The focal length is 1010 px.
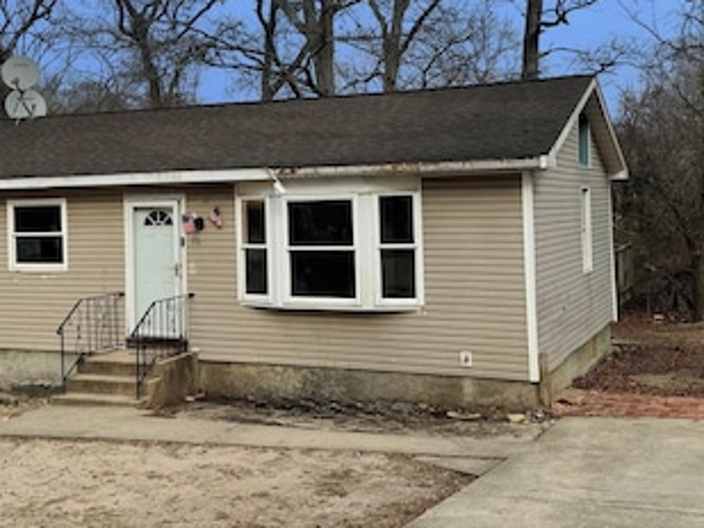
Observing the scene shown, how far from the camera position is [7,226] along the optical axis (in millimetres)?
13194

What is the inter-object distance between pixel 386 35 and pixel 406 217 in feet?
51.9

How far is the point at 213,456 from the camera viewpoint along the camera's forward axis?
9.17m

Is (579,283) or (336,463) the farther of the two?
(579,283)

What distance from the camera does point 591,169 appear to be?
1511 centimetres

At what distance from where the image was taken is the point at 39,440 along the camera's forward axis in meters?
9.98

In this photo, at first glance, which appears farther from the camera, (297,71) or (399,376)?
(297,71)

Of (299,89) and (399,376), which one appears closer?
(399,376)

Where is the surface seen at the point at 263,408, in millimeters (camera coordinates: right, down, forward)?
(-1036, 1651, 11728)

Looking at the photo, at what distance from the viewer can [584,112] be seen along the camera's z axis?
14229mm

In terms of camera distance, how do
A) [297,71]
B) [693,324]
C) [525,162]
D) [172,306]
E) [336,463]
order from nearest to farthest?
[336,463] → [525,162] → [172,306] → [693,324] → [297,71]

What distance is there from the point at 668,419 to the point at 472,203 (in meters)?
2.88

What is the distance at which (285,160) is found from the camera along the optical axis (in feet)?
38.5

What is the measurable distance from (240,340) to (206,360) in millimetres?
524

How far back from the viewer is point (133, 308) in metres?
12.8

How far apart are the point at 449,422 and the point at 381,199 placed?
2.52 meters

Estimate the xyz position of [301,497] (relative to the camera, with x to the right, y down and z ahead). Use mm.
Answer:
(-389, 1725, 7684)

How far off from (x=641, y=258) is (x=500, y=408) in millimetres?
15358

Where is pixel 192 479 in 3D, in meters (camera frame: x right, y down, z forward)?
(-1.31, 1.74, 8.28)

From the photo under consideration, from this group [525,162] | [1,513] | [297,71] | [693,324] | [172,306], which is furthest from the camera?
[297,71]

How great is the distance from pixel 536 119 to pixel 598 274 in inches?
168

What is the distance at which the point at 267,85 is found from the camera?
2733cm

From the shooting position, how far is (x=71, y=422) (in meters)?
10.7
